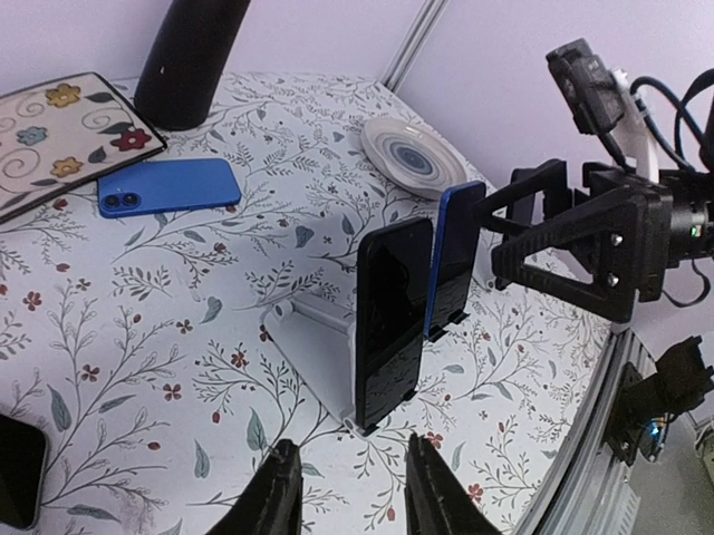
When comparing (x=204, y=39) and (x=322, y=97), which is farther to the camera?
(x=322, y=97)

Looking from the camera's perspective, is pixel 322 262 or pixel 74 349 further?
pixel 322 262

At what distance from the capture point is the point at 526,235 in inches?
6.65

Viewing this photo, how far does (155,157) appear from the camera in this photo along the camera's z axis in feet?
1.20

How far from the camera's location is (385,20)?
653mm

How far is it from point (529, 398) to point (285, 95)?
1.818 ft

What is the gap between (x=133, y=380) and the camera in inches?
9.02

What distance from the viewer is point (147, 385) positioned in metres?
0.23

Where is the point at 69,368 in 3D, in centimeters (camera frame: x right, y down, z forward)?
(-20.0, 7.5, 21.0)

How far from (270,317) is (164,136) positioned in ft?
0.86

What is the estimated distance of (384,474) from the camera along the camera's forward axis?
0.863 ft

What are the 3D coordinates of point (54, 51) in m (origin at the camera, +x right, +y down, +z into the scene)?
(-0.378, -0.266, 0.326)

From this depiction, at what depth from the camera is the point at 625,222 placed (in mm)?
143

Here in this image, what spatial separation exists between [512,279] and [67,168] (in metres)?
0.39

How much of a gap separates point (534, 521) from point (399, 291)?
276 millimetres

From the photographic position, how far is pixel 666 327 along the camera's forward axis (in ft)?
1.79

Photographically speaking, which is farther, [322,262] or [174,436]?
[322,262]

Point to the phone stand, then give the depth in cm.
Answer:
(312, 351), 29.9 cm
